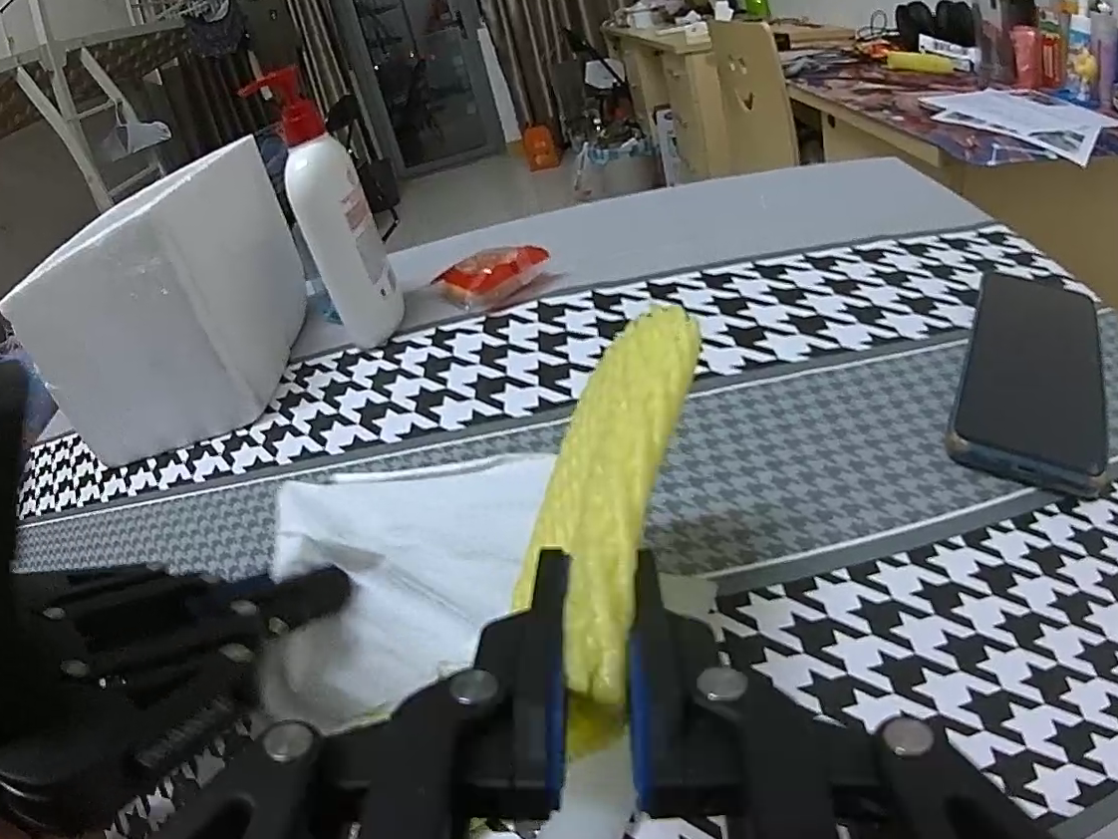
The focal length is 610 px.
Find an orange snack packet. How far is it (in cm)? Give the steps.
Position in the image: (494, 275)
Edge pixels: (447, 297), (544, 249)
Span in pixels = √((544 - 447)² + (297 - 249)²) = 108 px
Real span ≈ 7.6 cm
Depth = focal length · real span / span in pixels = 610 · 7.6 / 108 = 42.9 cm
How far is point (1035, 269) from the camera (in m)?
0.321
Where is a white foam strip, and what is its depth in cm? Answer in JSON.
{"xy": [589, 818], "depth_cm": 14.4}
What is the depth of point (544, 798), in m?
0.065
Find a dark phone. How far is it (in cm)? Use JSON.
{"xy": [1032, 380], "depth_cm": 23.0}
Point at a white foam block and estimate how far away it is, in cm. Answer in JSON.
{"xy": [165, 310], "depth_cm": 29.7}
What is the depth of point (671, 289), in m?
0.378
